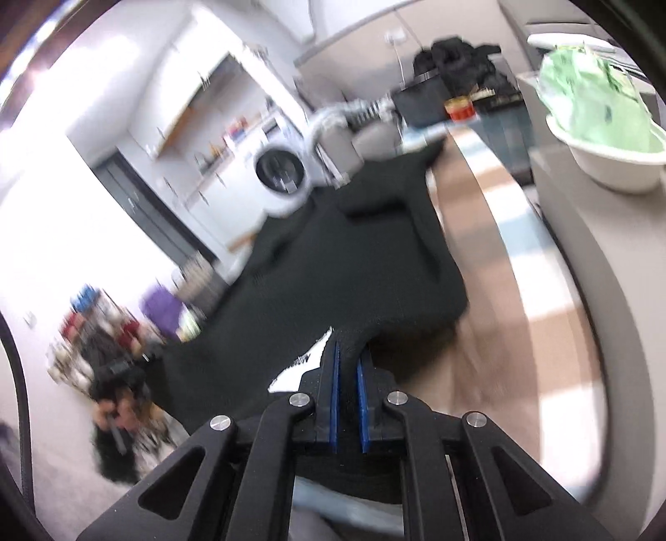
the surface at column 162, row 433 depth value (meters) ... 1.13
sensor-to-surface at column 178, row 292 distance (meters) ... 1.40
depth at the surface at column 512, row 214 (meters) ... 0.21
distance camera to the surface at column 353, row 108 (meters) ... 1.41
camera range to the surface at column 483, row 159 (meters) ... 0.31
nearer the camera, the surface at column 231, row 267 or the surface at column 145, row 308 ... surface at column 145, row 308
